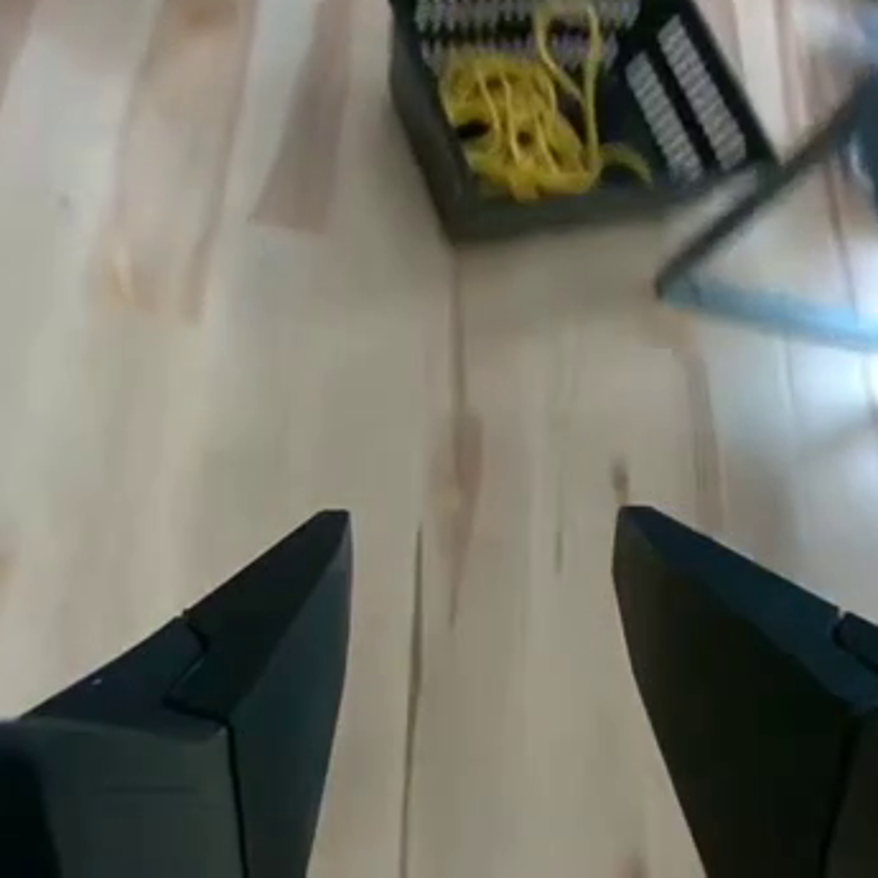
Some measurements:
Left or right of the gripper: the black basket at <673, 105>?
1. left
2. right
2

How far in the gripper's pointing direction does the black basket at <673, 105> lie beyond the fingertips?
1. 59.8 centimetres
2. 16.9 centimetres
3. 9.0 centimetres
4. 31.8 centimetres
4

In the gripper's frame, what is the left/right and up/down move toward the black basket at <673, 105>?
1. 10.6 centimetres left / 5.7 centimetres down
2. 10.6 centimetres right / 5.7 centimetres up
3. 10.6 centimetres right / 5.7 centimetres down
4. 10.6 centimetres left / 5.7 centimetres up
2

